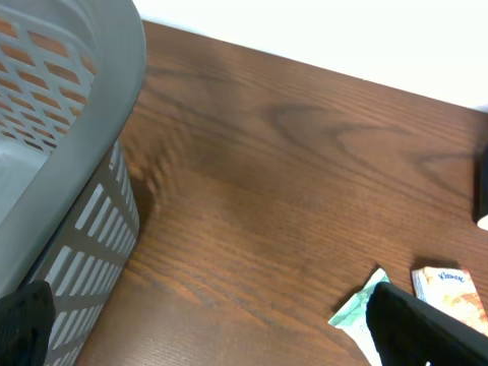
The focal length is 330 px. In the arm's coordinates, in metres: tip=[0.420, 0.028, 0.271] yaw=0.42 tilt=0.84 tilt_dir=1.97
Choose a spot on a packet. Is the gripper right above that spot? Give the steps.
Packet: pixel (347, 320)
Going straight down, the gripper lands at: (198, 312)
Offset right in the image ≈ 0.160 m
Offset up in the image ≈ -0.007 m
Image right, in the arm's axes = (cos(yaw), sin(yaw)) = (cos(0.42), sin(0.42)) = (0.913, 0.408)
Image up, in the arm's axes = (-sin(yaw), cos(yaw)) = (-0.408, 0.913)
Move = offset right × image right + offset up × image up = 0.160 × (0.913, 0.408) + (-0.007) × (-0.408, 0.913) = (0.149, 0.059) m
New position = tip + move = (0.420, 0.028) + (0.149, 0.059) = (0.569, 0.087) m
Distance to move = √(0.149² + 0.059²) = 0.160 m
Lined up (within 0.02 m)? 0.160 ≥ 0.02, so no
